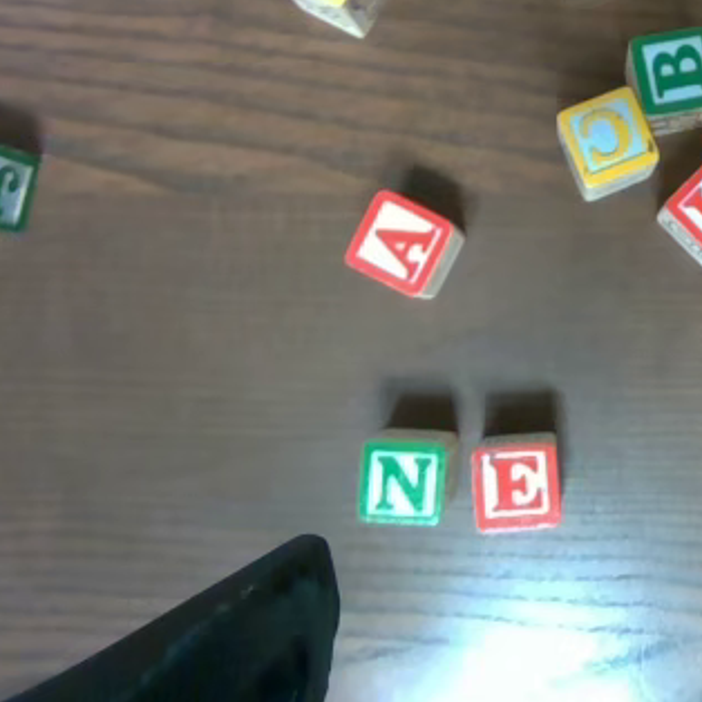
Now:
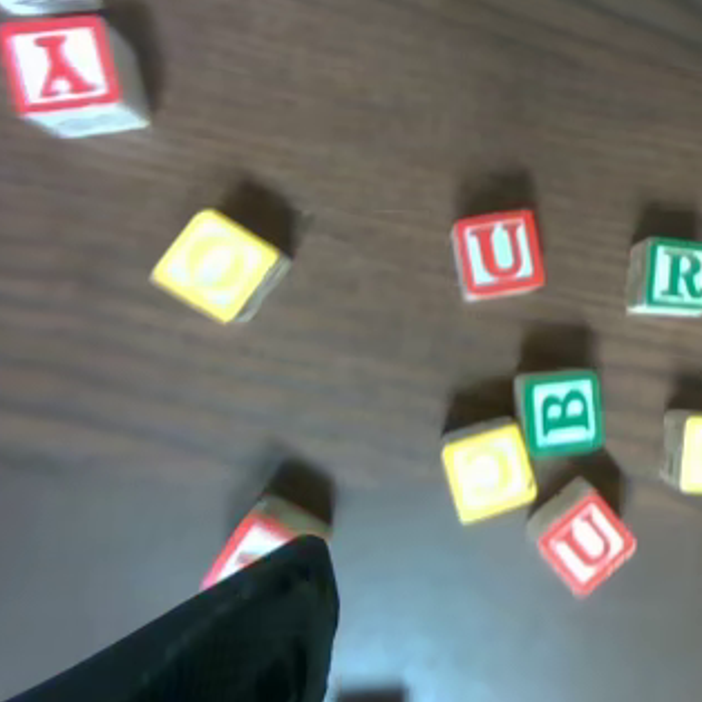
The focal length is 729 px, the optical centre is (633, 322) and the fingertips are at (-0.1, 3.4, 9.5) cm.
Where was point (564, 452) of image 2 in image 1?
[682, 110]
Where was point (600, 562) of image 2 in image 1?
out of view
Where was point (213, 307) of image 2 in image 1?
out of view
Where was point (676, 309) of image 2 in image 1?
out of view
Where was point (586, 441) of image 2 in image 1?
out of view
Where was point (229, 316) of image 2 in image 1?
[338, 5]
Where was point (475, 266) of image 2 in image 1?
out of view
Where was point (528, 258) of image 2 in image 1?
out of view
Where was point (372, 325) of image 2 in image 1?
[480, 30]
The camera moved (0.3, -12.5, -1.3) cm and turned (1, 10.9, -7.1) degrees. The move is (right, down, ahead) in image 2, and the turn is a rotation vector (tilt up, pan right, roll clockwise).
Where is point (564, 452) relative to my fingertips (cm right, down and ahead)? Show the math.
Same point in image 1: (682, 110)
Lens distortion: small
Corrected for the turn = (682, 110) rotated by (-1, -10.9, 7.1) degrees = (568, 122)
Parallax in y = 122 - 452 = -330 px
Pixels from centre = 122 - 322 = -200 px
Depth = (focal length * move down - pixels from centre * move ahead) / parallax = (729 * (-12.5) - (-200) * (-1.3)) / (-330) = (-9112.5 - 260) / (-330) = -9372.5 / (-330) = 28.4 cm
Right of the camera = (x - centre x) * depth / focal length = (564 - 633) * 28.4 / 729 = -2.7 cm
Down from the camera = (y - centre y) * depth / focal length = (452 - 322) * 28.4 / 729 = 5.1 cm
Offset = (right, down, depth) - fingertips = (-2.7, 5.1, 28.4) - (-0.1, 3.4, 9.5) = (-2.6, 1.7, 18.9) cm
Is that point where the fingertips would close? no
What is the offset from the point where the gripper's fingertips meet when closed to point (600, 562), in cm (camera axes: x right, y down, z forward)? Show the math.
Same point in image 1: out of view, so can't triangulate
Depth ≈ 28.6 cm
Right of the camera = (x - centre x) * depth / focal length = (600 - 633) * 28.6 / 729 = -1.3 cm
Down from the camera = (y - centre y) * depth / focal length = (562 - 322) * 28.6 / 729 = 9.4 cm
Offset = (right, down, depth) - fingertips = (-1.3, 9.4, 28.6) - (-0.1, 3.4, 9.5) = (-1.2, 6.0, 19.1) cm
Is that point where the fingertips would close? no
